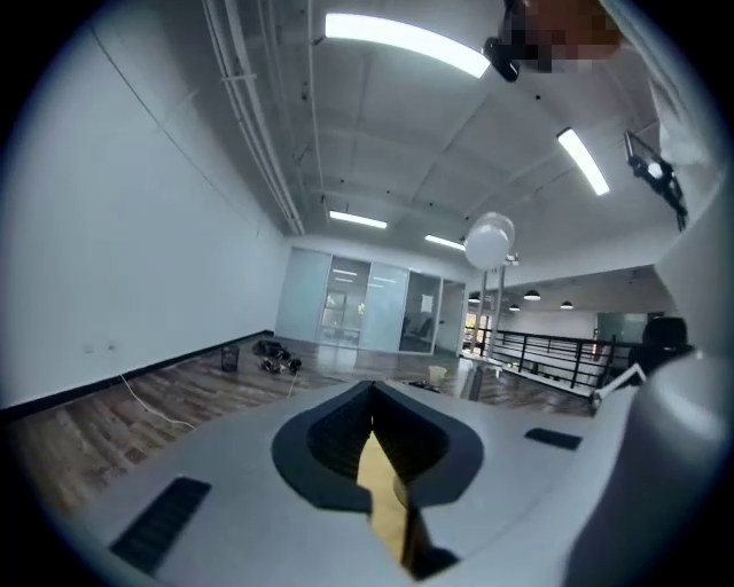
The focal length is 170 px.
- Please verify whether the lens is less than 200 cm from the spot at column 374, row 224. Return JSON.
- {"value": false}
- Between the spot at column 348, row 292 and the spot at column 418, row 219, how far is it, in centimetres? Return JSON.
- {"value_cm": 280}
- Is the camera more than 900 cm away from the spot at column 416, row 200? Return JSON.
- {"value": false}
- Please tell me the depth of the spot at column 240, row 385 as seen from the camera. Answer in centimetres. Return JSON.
- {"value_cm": 147}
- From this vantage point, how far off is the spot at column 426, row 342, in centimetres? Return JSON.
- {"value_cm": 492}
- How far is the spot at column 418, row 219 from me, looking through this camera, in centimetres? Return JSON.
- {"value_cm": 450}
- The spot at column 213, row 305 or the spot at column 348, row 292: which one is farther away from the camera? Return JSON.
- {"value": "spot at column 348, row 292"}
